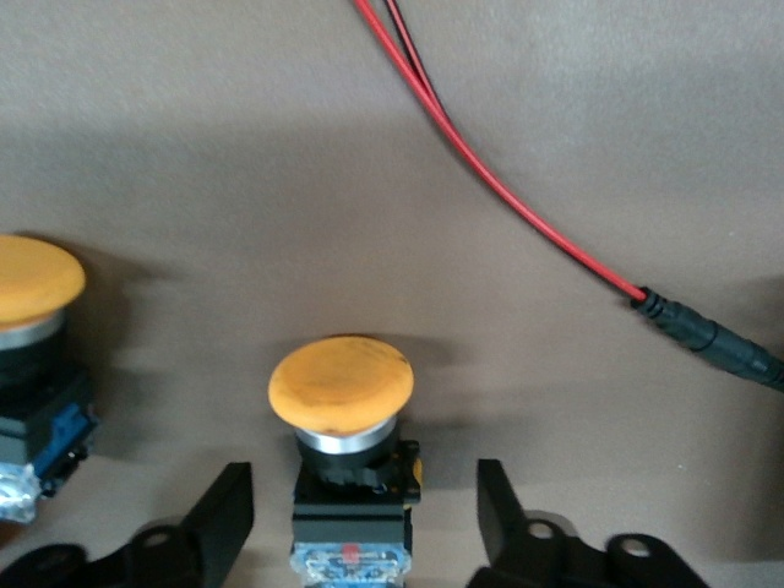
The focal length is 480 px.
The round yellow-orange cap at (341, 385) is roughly 3.8 cm across.
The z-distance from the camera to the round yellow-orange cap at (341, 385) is 12.7 cm.
